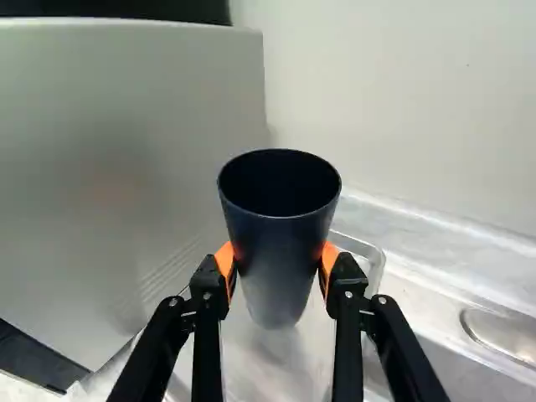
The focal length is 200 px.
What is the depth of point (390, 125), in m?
0.292
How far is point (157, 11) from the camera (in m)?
0.181
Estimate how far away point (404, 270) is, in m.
0.343
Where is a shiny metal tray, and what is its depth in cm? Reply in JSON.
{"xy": [373, 255], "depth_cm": 34.5}
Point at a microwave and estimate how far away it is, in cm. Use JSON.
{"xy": [126, 167], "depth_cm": 17.7}
